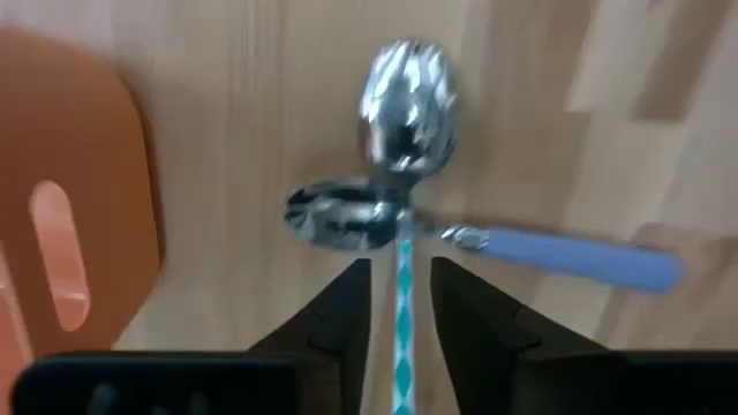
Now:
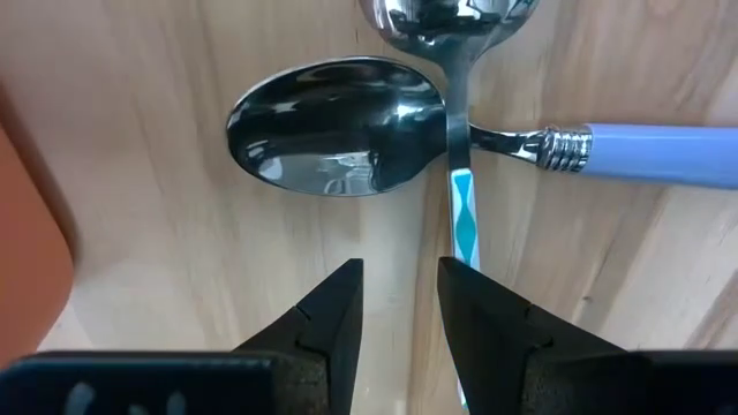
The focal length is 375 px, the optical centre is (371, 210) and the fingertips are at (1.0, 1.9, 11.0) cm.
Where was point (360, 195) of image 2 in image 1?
[354, 249]
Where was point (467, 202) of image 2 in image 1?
[407, 262]
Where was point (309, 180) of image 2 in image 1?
[326, 238]
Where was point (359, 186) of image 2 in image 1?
[354, 243]
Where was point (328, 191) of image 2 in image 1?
[334, 246]
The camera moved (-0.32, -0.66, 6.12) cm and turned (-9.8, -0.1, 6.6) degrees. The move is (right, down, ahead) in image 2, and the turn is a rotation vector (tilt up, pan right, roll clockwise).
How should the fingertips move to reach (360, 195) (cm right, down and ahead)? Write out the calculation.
In image 1: (354, 249)
Lens distortion: small
With the camera's turn undone = (354, 249) rotated by (9.8, 0.1, -6.6) degrees = (356, 186)
Shift in y = 186 - 195 = -9 px, too small to triangulate
Depth by eye ≈ 9.4 cm
Right of the camera = (x - centre x) × depth / focal length = (360 - 371) × 9.4 / 375 = -0.3 cm
Down from the camera = (y - centre y) × depth / focal length = (195 - 210) × 9.4 / 375 = -0.4 cm
From the fingertips = (right, down, depth) - fingertips = (-0.3, -0.4, 9.4) - (1.0, 1.9, 11.0) = (-1.3, -2.3, -1.6) cm
Between the fingers? no
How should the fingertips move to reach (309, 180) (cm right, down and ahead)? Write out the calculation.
In image 1: (326, 238)
Lens distortion: small
With the camera's turn undone = (326, 238) rotated by (9.8, 0.1, -6.6) degrees = (326, 179)
Shift in x = 326 - 309 = 17 px
Pixels from centre = 326 - 371 = -45 px
Depth = (focal length × move right - pixels from centre × move ahead) / shift = (375 × (-0.32) - (-45) × 6.12) / 17 = (-120 - (-275.4)) / 17 = 155.4 / 17 = 9.1 cm
Right of the camera = (x - centre x) × depth / focal length = (309 - 371) × 9.1 / 375 = -1.5 cm
Down from the camera = (y - centre y) × depth / focal length = (180 - 210) × 9.1 / 375 = -0.7 cm
From the fingertips = (right, down, depth) - fingertips = (-1.5, -0.7, 9.1) - (1.0, 1.9, 11.0) = (-2.5, -2.6, -1.9) cm
Between the fingers? no
